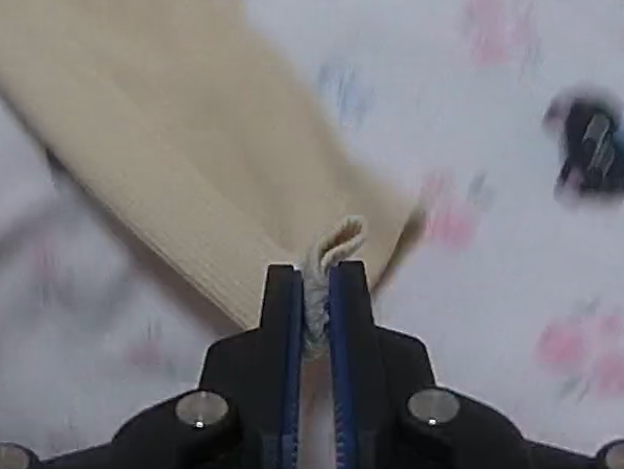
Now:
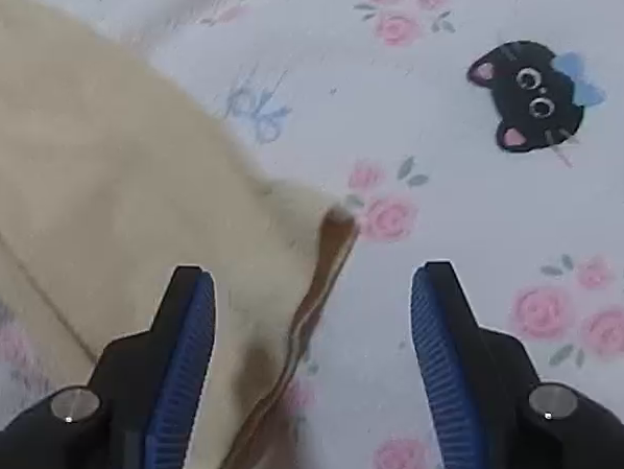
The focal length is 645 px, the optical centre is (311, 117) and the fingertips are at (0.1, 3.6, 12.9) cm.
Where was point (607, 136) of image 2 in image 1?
out of view
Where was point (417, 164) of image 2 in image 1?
[486, 185]
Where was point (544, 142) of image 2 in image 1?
[596, 193]
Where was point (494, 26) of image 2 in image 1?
[572, 73]
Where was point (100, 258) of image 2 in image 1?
[164, 199]
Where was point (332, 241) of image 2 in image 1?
[404, 241]
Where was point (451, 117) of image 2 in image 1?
[521, 148]
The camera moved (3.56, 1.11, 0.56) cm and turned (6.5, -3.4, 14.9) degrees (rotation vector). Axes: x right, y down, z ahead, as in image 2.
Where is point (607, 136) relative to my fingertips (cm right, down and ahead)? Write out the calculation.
Same point in image 1: out of view, so can't triangulate
Depth by eye ≈ 14.7 cm
Right of the camera ≈ 7.3 cm
Down from the camera ≈ 0.5 cm
From the fingertips = (right, down, depth) - fingertips = (7.3, 0.5, 14.7) - (0.1, 3.6, 12.9) = (7.2, -3.1, 1.8) cm
Between the fingers? no
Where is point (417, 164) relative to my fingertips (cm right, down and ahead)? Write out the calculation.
Same point in image 1: (486, 185)
Lens distortion: small
Corrected for the turn = (486, 185) rotated by (-6.5, 3.4, -14.9) degrees = (552, 207)
Parallax in x = 552 - 417 = 135 px
Pixels from centre = 552 - 311 = 241 px
Depth = (focal length × move right - pixels from centre × move ahead) / parallax = (645 × 3.56 - 241 × 0.56) / 135 = (2296.2 - 134.96) / 135 = 2161.24 / 135 = 16.0 cm
Right of the camera = (x - centre x) × depth / focal length = (417 - 311) × 16.0 / 645 = 2.6 cm
Down from the camera = (y - centre y) × depth / focal length = (164 - 117) × 16.0 / 645 = 1.2 cm
From the fingertips = (right, down, depth) - fingertips = (2.6, 1.2, 16.0) - (0.1, 3.6, 12.9) = (2.5, -2.4, 3.1) cm
Between the fingers? no
